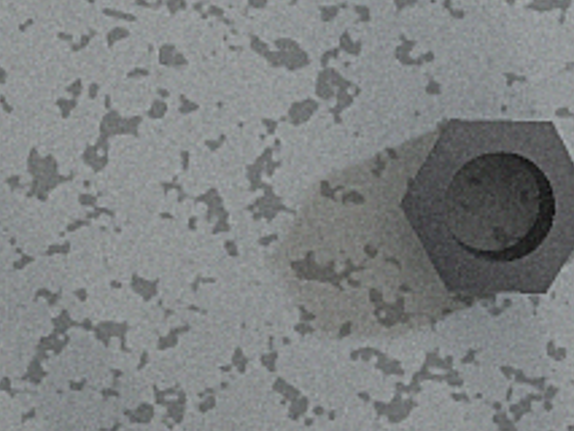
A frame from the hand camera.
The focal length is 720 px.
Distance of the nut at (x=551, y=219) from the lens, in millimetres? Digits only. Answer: 103
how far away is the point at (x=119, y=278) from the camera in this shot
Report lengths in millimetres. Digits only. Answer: 128
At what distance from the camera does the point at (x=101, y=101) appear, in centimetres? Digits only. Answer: 12.6
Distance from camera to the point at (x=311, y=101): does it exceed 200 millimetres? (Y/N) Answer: N
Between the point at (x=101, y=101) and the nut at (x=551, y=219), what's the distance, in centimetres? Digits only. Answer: 7.4
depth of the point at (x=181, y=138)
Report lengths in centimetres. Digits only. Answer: 12.4
